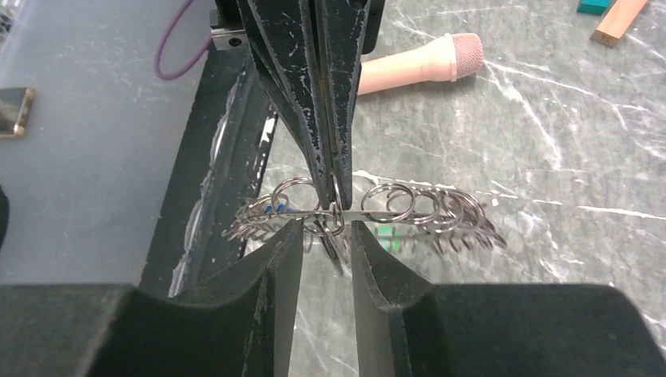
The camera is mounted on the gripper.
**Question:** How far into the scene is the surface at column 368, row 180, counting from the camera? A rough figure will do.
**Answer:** 38 cm.

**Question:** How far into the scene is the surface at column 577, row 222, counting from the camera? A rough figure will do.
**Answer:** 33 cm.

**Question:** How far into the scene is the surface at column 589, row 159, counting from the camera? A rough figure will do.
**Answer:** 34 cm.

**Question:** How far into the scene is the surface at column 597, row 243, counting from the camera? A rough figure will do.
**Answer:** 32 cm.

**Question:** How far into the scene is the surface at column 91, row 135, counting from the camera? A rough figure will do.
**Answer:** 48 cm.

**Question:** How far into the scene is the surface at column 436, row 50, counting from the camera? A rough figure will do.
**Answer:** 35 cm.

